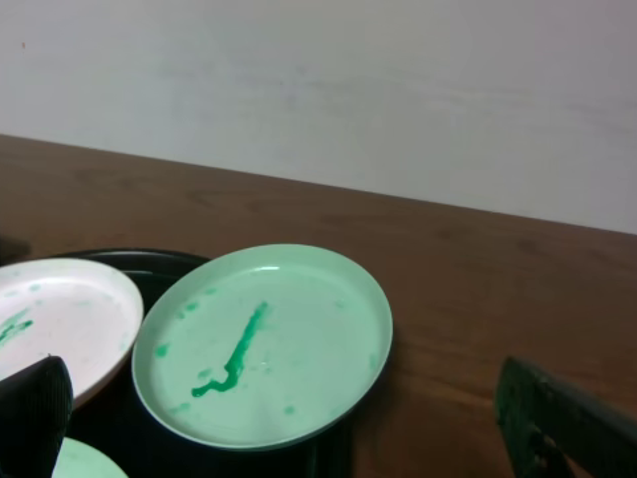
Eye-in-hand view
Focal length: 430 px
**Question:** From fingertips to the plate at (263,343), what's the distance, in centimeters?
**Answer:** Around 22.8 cm to the plate at (263,343).

